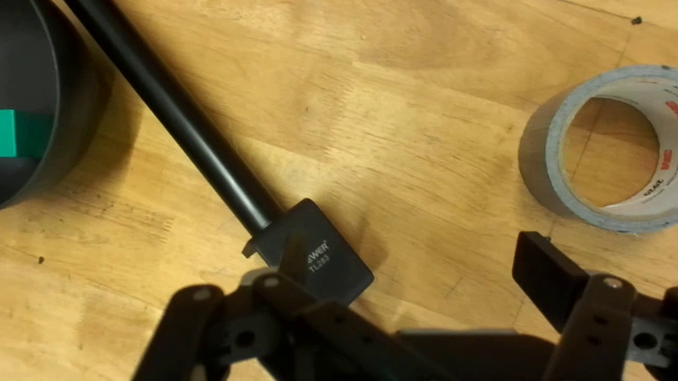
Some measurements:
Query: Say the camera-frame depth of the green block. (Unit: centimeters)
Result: 28.5
